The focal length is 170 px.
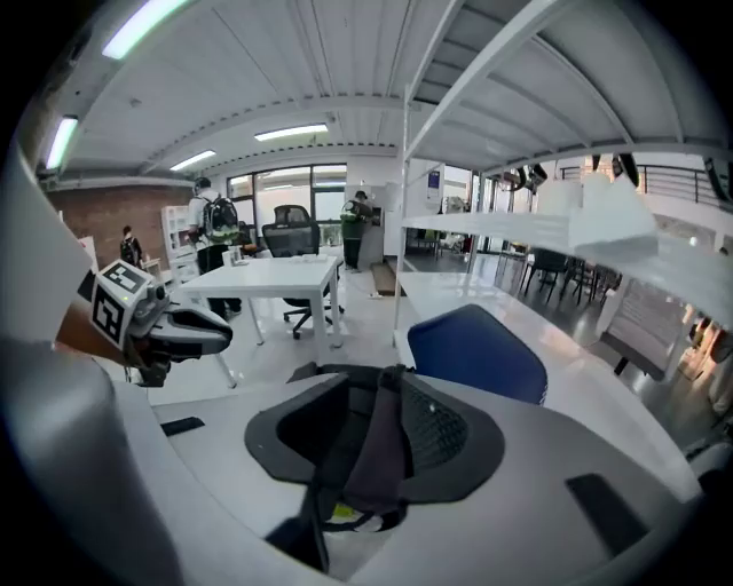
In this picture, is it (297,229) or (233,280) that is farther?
(297,229)

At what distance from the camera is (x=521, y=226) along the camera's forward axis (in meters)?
0.22

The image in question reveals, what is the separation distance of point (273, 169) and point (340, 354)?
5.17 meters

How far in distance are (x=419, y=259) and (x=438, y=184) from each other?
2.01 meters

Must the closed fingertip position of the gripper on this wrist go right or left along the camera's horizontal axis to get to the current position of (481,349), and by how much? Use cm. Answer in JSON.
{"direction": "right", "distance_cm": 23.3}

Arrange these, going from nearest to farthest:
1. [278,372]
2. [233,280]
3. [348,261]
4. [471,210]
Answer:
1. [233,280]
2. [278,372]
3. [348,261]
4. [471,210]

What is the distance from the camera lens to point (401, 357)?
125.2 centimetres

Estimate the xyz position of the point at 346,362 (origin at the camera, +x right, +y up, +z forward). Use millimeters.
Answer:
(-212, -548, 1307)

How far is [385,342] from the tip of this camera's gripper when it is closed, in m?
1.49

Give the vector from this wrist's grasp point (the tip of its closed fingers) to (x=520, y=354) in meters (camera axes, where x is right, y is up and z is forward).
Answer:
(0.265, -0.055, 0.136)

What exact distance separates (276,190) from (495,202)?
6.31 m

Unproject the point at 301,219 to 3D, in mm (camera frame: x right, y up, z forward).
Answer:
(-541, 557, 1204)

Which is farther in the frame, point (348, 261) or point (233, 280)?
point (348, 261)

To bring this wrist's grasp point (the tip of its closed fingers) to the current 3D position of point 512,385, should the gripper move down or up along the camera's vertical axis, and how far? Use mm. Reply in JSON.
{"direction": "down", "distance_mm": 106}

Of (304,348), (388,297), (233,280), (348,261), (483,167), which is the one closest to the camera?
(233,280)

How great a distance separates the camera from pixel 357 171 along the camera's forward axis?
3.73 meters

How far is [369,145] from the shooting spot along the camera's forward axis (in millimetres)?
3438

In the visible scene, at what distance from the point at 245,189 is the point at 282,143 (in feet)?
6.18

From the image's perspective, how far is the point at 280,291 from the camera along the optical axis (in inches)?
26.51

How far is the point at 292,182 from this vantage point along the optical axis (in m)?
3.98

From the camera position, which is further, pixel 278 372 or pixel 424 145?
pixel 278 372

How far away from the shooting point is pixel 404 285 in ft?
3.46

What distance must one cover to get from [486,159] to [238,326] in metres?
2.61

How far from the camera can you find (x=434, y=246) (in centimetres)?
413.7

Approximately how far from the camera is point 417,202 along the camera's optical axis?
398.5 centimetres

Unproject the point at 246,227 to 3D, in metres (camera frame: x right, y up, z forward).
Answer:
(-3.715, 1.929, 4.278)

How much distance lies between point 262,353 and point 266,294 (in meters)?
0.97
